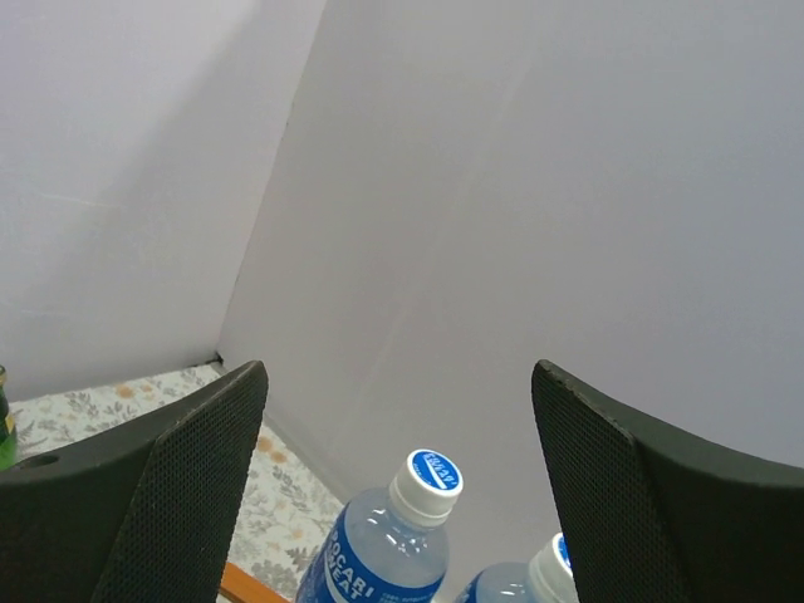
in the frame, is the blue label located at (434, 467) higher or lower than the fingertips Lower
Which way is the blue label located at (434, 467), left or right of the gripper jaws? Right
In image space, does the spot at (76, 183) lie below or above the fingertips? Above
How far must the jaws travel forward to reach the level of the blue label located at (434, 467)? 1.1 cm
